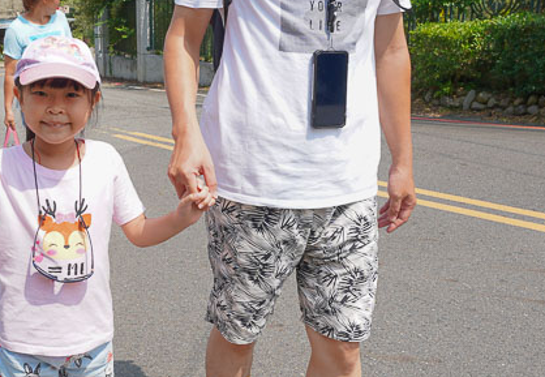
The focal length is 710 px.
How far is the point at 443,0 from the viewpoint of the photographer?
39.6 feet

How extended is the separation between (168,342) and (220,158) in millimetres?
1653

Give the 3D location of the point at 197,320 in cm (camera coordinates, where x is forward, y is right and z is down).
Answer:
(372, -40, 68)

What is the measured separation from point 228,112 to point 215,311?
63 cm

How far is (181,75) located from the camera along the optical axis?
205 centimetres

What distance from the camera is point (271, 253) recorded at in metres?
2.12

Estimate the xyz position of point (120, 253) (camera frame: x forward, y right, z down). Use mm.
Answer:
(4699, -1028, 441)

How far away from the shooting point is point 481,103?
1110 centimetres

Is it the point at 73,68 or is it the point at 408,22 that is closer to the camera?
the point at 73,68

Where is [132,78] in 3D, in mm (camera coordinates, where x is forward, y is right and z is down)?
(21010, -4251, -3318)

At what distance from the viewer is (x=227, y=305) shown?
2193 millimetres

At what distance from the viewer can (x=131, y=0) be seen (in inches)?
815

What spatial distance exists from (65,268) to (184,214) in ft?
1.24

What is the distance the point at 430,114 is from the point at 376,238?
9551mm

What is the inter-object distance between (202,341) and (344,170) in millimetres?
1694

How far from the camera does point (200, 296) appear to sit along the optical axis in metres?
4.01

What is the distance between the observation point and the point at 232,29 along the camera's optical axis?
2.04 m

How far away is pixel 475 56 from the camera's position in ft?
35.9

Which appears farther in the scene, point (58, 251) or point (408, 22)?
point (408, 22)

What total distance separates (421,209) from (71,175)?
418 centimetres

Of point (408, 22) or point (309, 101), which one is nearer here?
point (309, 101)
